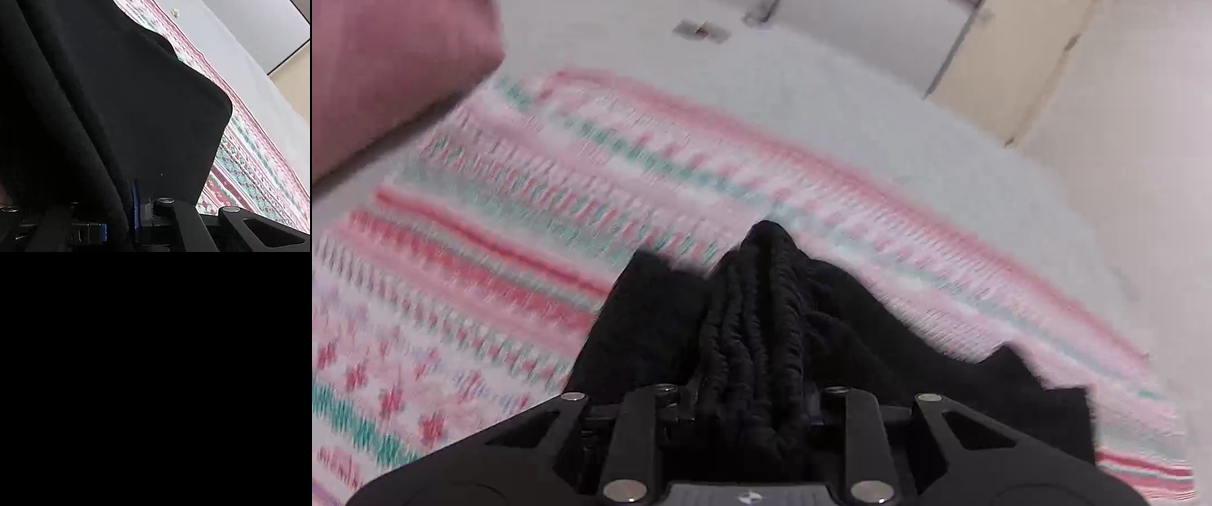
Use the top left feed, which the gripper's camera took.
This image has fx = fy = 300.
- Pixel <67, 237> is how far from the camera?
A) 15.2 cm
B) 3.7 cm
C) 7.5 cm
D) 31.0 cm
- C)
- Let me check the distance from pixel <67, 237> to pixel <286, 60>.
A) 210.9 cm
B) 105.0 cm
- A)
- Is it pixel <286, 60> or pixel <25, 216> that's closer to the camera?
A) pixel <25, 216>
B) pixel <286, 60>
- A)
- Pixel <186, 250> is how far from the camera?
A) 31.8 cm
B) 6.8 cm
C) 14.8 cm
D) 68.7 cm
- B)
- Could you tell me how far apart pixel <169, 230> and pixel <85, 170> really are?
A) 2.0 cm
B) 3.6 cm
C) 1.1 cm
D) 0.6 cm
- B)
- what is distance of pixel <85, 170> to the camera
A) 3.8 cm
B) 17.0 cm
C) 10.4 cm
D) 6.3 cm
- C)
- What's the spatial distance between pixel <186, 250> and pixel <25, 216>?
A) 1.1 cm
B) 2.3 cm
C) 4.9 cm
- C)
